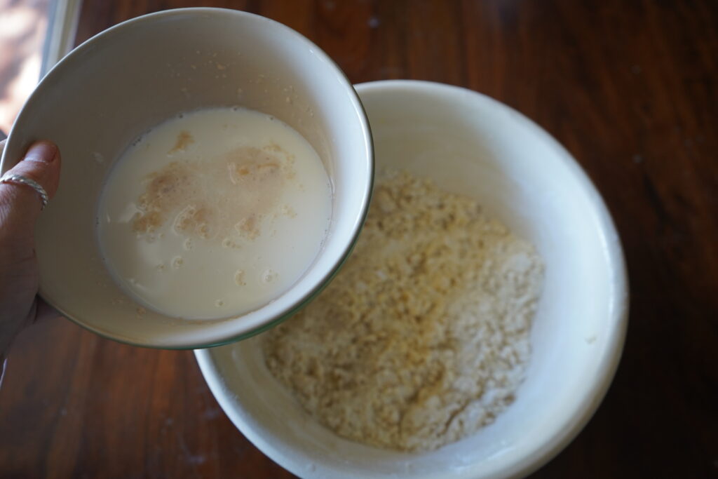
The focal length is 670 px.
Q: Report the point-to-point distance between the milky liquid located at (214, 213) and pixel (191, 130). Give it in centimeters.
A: 4.8cm
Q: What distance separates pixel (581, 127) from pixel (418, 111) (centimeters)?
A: 12.2cm
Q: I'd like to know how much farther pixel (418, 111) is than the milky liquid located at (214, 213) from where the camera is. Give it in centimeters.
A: 9.7cm
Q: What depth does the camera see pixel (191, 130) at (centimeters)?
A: 31.7cm
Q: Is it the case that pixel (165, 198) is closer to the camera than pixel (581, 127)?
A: yes
